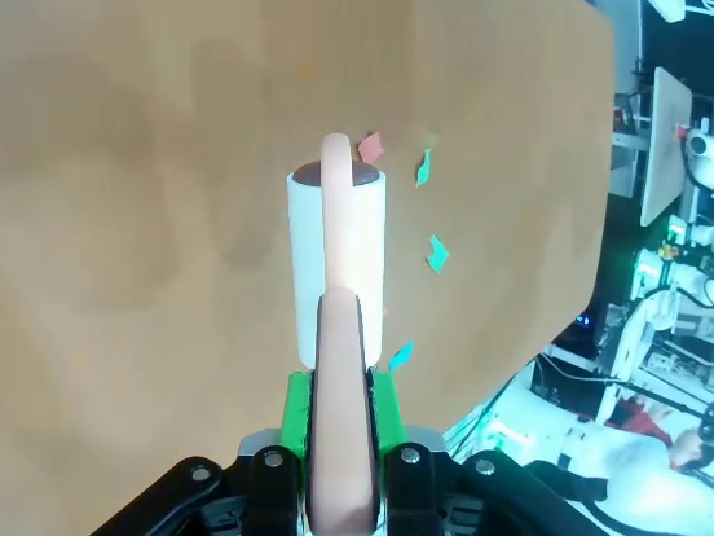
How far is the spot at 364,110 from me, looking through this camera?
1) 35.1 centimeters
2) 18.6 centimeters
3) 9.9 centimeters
1) 35.1 centimeters
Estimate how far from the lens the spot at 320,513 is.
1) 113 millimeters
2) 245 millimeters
1) 113 millimeters
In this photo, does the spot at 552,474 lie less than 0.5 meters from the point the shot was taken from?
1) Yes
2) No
2) No
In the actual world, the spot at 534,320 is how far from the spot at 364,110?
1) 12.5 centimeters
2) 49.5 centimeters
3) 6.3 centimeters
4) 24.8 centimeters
2) 49.5 centimeters
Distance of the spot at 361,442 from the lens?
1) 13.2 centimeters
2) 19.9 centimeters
1) 13.2 centimeters
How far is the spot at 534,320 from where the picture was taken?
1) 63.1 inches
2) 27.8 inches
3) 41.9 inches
2) 27.8 inches
